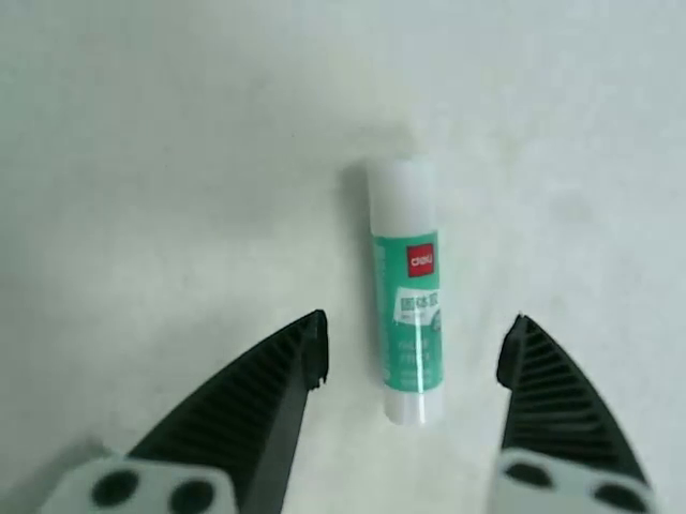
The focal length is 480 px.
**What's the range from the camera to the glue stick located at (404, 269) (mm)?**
155 millimetres

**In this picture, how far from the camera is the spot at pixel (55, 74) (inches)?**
5.6 inches

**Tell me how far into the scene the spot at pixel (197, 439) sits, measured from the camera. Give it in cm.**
8.8 centimetres

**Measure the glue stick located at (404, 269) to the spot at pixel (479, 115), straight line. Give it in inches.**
2.1 inches

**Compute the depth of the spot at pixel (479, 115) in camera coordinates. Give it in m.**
0.153 metres

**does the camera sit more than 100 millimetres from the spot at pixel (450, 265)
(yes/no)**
yes

